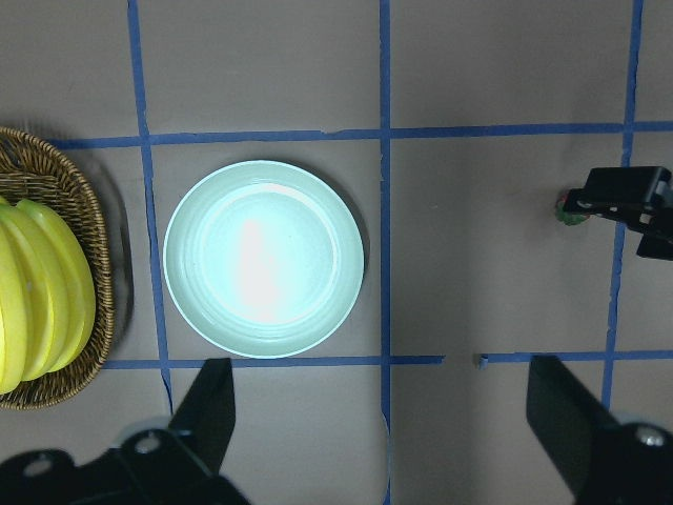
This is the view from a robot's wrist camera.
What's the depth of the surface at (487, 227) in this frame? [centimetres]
49.9cm
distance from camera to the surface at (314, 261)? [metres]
0.498m
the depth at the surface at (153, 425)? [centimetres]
54.3cm
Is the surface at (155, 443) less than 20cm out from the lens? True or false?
true
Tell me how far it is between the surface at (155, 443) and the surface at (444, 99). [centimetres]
44.2cm
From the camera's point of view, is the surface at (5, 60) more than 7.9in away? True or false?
true
